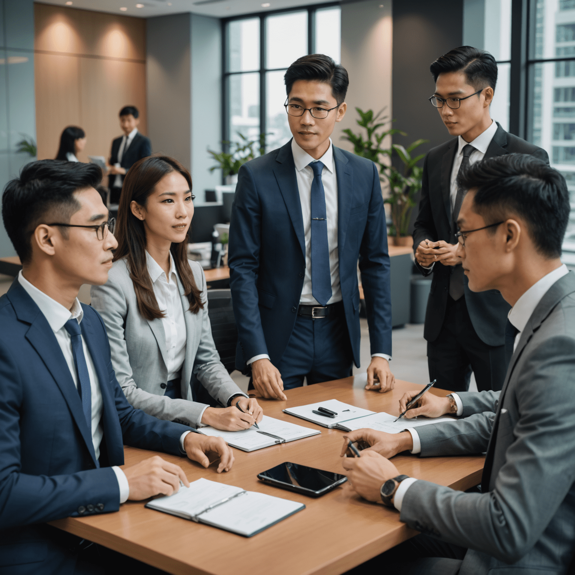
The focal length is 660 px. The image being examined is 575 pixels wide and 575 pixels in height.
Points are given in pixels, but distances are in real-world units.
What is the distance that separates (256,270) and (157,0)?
981cm

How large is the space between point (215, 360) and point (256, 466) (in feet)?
2.64

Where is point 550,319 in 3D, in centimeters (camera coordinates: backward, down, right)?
(-136, 7, 54)

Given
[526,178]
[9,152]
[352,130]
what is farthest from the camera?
[352,130]

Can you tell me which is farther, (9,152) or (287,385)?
(9,152)

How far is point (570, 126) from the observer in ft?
26.3

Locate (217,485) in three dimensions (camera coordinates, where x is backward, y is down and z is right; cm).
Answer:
(-155, 47, -17)

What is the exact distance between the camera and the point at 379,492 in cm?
147

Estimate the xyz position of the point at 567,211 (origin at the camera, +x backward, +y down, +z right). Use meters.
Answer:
(-1.42, -0.16, 0.60)

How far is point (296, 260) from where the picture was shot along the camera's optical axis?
2.52m

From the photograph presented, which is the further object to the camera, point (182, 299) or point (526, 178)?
point (182, 299)

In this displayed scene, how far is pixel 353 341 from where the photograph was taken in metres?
2.57

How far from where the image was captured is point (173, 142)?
490 inches

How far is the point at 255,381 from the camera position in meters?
2.31

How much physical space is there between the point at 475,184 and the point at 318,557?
865mm

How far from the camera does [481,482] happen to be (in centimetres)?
160

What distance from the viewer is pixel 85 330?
168 cm

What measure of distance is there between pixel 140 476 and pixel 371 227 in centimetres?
153

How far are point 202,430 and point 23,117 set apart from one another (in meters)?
7.37

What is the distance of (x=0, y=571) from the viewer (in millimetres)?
1392

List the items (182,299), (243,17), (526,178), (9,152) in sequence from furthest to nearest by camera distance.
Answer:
(243,17) → (9,152) → (182,299) → (526,178)

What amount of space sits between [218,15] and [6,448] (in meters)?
12.1
